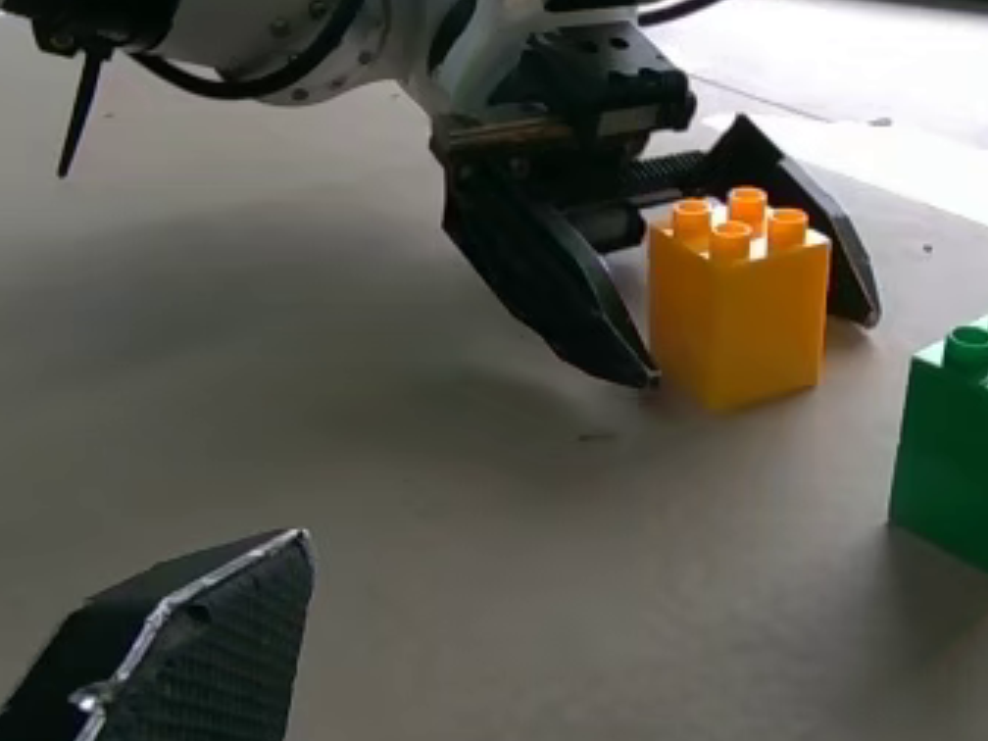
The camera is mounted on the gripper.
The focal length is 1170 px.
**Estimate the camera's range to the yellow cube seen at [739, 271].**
10.4 inches.

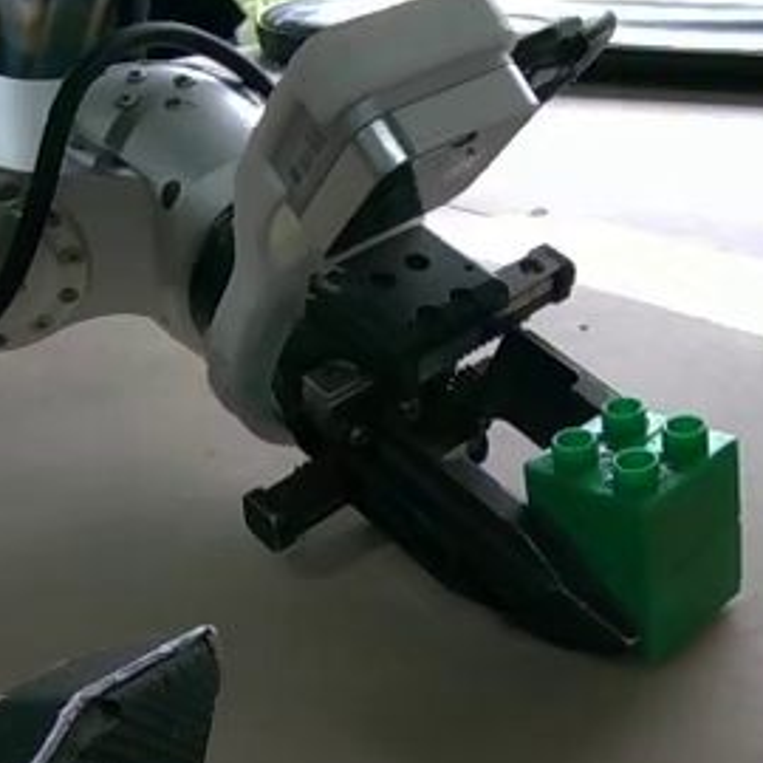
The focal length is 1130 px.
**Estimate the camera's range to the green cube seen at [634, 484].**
8.5 inches.

